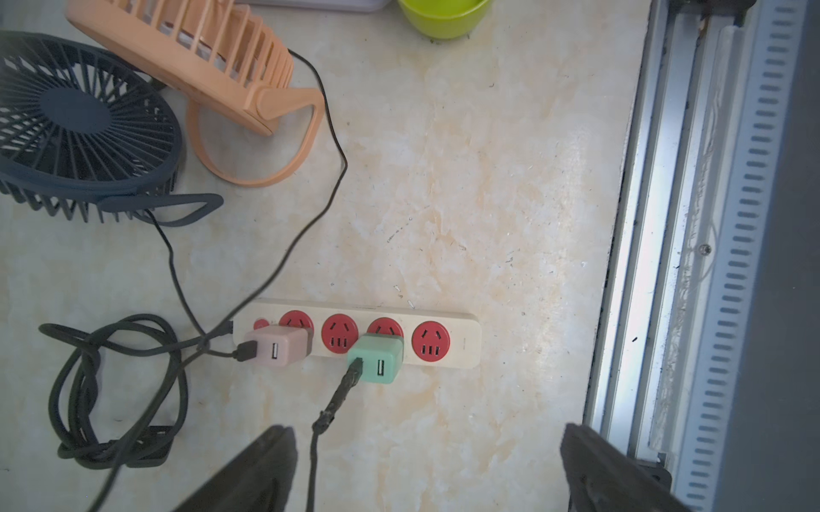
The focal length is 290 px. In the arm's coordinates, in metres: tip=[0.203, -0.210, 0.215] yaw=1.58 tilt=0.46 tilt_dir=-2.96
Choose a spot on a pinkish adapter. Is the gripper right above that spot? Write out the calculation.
Pinkish adapter: at (283, 344)
Going straight down, the gripper lands at: (434, 323)
Gap right in the picture ≈ -0.125 m
Gap up in the picture ≈ -0.009 m
Picture right, in the arm's axes = (cos(yaw), sin(yaw)) = (cos(1.58), sin(1.58)) = (-0.009, 1.000)
Picture up, in the arm's axes = (-sin(yaw), cos(yaw)) = (-1.000, -0.009)
Move = gap right × picture right + gap up × picture up = -0.125 × (-0.009, 1.000) + (-0.009) × (-1.000, -0.009) = (0.010, -0.125) m
Target = tip + move = (0.203, -0.210) + (0.010, -0.125) = (0.213, -0.335) m
Length of the move = √(0.010² + (-0.125)²) = 0.125 m
Lined up (within 0.02 m)? 0.125 ≥ 0.02, so no
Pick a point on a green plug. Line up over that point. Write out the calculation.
Green plug: at (380, 350)
Going straight down, the gripper lands at: (434, 323)
Gap right in the picture ≈ -0.043 m
Gap up in the picture ≈ -0.013 m
Picture right, in the arm's axes = (cos(yaw), sin(yaw)) = (cos(1.58), sin(1.58)) = (-0.009, 1.000)
Picture up, in the arm's axes = (-sin(yaw), cos(yaw)) = (-1.000, -0.009)
Move = gap right × picture right + gap up × picture up = -0.043 × (-0.009, 1.000) + (-0.013) × (-1.000, -0.009) = (0.013, -0.043) m
Target = tip + move = (0.203, -0.210) + (0.013, -0.043) = (0.216, -0.253) m
Length of the move = √(0.013² + (-0.043)²) = 0.045 m
Lined up before the move (within 0.02 m)? 0.045 ≥ 0.02, so no
